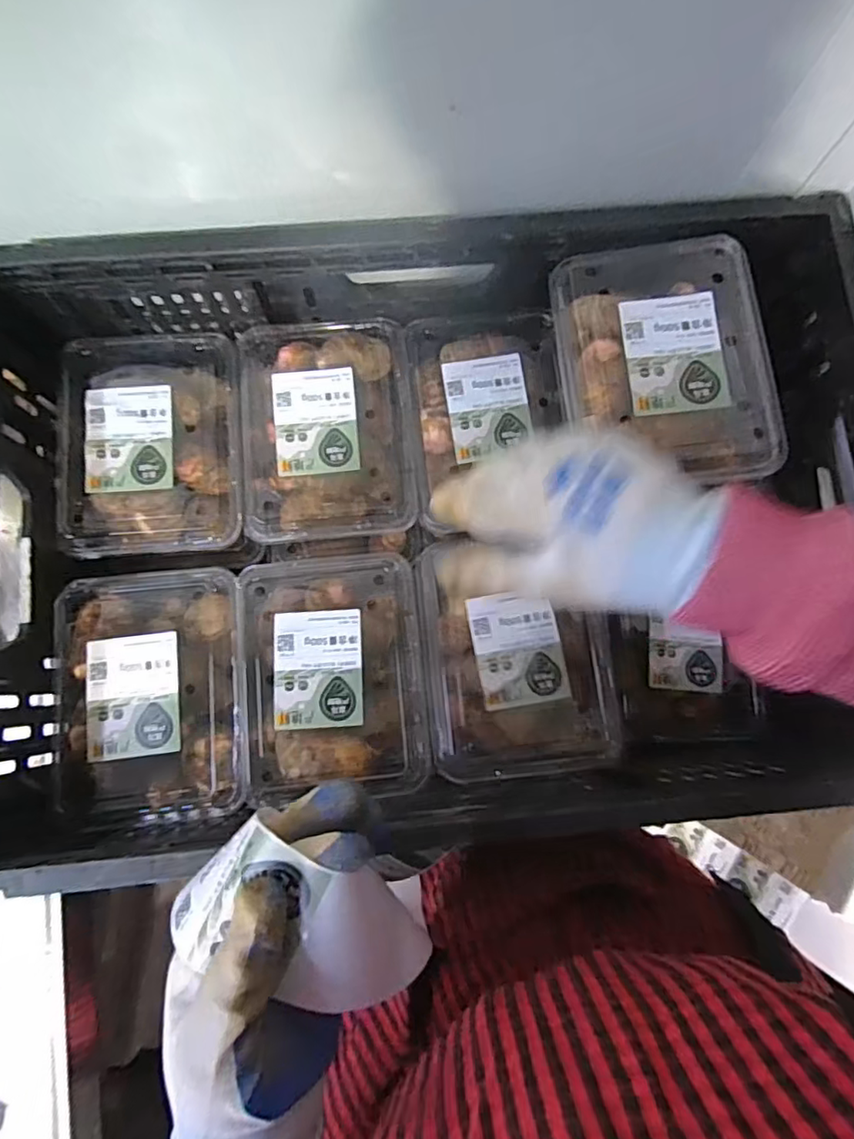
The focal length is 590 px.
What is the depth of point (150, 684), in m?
0.389
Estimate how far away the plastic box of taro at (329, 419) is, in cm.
46.4
